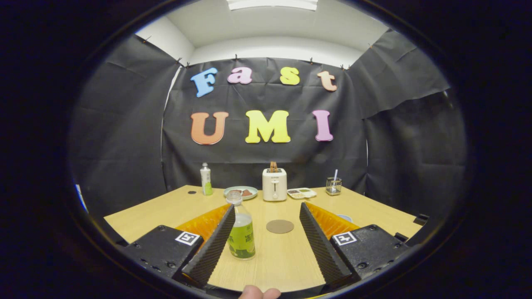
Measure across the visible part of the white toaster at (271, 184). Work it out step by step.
True span: about 12.3 cm
Opposite edges: (262, 184), (286, 184)
Apparent span = 286 - 262 = 24 px
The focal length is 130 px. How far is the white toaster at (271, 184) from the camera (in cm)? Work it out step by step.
Distance = focal length * true span / apparent span = 130 * 12.3 / 24 = 66.6 cm
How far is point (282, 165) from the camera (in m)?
0.989
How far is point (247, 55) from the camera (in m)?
1.018
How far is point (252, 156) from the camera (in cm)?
97.8
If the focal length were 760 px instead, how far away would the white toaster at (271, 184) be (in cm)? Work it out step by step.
Distance = focal length * true span / apparent span = 760 * 12.3 / 24 = 389.5 cm
